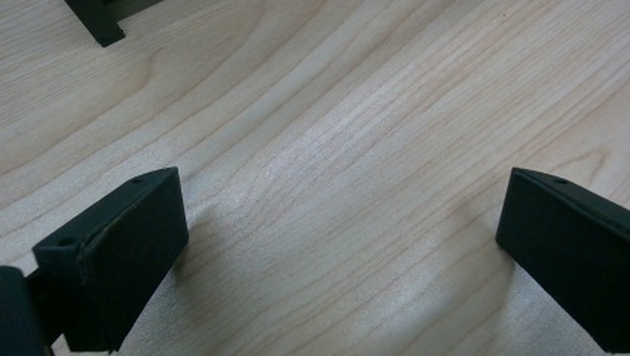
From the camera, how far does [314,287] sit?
11.5 cm

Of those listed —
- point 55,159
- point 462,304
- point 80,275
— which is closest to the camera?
point 80,275

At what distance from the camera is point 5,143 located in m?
0.139

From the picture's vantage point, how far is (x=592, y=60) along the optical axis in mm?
162

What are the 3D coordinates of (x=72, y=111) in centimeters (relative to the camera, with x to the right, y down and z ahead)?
(-11.1, -3.1, 14.6)

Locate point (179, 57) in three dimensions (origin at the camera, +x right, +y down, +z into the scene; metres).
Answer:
(-0.068, -0.061, 0.161)

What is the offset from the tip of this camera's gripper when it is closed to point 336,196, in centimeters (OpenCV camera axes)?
(-0.1, 0.0, 1.6)

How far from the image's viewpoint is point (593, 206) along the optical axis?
6.7 cm

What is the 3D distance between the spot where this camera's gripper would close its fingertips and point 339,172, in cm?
2.3

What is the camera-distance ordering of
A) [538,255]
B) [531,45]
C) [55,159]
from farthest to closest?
[531,45]
[55,159]
[538,255]

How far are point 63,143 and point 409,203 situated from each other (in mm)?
150

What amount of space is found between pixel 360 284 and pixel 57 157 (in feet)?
0.445

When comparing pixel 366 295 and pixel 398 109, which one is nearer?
pixel 366 295

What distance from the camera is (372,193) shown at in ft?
0.426

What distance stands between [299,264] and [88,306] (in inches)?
2.70

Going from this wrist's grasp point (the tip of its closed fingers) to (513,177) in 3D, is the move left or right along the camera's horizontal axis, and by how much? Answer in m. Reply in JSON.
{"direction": "right", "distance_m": 0.044}

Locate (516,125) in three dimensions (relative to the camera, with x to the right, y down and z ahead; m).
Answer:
(0.091, -0.024, 0.145)

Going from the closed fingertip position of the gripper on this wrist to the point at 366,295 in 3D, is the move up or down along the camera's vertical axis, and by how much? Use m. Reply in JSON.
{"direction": "down", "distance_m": 0.034}

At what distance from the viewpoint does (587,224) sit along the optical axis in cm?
6.6

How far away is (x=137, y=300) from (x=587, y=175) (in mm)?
169

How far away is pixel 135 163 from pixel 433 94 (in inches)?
5.37

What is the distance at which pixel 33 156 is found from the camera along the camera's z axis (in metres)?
0.136

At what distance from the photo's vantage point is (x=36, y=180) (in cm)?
13.2

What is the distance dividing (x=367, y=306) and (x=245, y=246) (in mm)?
49

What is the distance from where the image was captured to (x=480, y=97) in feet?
0.496

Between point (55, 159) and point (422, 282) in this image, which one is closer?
point (422, 282)

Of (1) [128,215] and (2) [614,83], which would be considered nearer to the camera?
(1) [128,215]
